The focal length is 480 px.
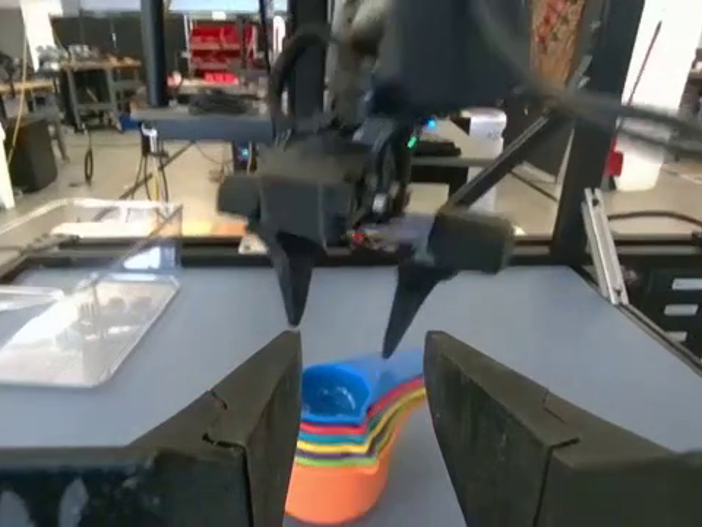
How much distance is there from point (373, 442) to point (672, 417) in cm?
26.8

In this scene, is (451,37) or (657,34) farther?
(657,34)

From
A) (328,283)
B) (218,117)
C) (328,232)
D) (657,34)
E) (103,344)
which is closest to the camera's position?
(328,232)

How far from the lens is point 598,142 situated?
0.601 m

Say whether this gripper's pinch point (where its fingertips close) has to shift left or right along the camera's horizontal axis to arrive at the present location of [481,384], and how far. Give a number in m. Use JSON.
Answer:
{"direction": "right", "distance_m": 0.018}

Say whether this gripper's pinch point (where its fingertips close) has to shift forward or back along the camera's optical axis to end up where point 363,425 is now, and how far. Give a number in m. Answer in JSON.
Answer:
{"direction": "forward", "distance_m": 0.156}

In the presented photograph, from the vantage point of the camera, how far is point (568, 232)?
64.0cm

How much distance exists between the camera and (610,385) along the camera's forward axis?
1.375 ft

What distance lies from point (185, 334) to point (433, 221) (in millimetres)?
305

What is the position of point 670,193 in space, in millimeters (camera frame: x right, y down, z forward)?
(2473, -540, 3815)

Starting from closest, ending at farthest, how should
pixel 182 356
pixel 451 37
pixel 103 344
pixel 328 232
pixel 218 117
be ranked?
1. pixel 451 37
2. pixel 328 232
3. pixel 103 344
4. pixel 182 356
5. pixel 218 117

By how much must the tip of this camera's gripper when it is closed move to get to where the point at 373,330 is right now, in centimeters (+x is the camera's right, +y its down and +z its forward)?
(1.9, 4.7, 37.3)

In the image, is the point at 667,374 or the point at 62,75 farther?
the point at 62,75

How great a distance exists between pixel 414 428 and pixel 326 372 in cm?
10.2

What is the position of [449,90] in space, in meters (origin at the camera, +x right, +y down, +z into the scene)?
(0.040, -0.071, 0.197)

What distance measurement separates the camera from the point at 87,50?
432.5 cm

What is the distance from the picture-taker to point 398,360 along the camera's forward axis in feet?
1.080

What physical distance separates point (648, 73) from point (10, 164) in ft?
15.868

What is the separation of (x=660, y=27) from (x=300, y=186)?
13.928 feet

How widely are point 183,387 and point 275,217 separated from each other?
216 mm

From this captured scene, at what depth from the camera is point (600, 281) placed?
0.588 m

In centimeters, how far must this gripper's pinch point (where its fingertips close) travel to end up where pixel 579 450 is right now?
5.7

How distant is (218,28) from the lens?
409.3cm

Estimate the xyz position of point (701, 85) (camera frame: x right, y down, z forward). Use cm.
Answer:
(306.2, -156.0, 433.1)

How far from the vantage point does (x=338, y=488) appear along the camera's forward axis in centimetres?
25.8

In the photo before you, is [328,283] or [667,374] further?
[328,283]

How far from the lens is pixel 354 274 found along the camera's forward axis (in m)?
0.603
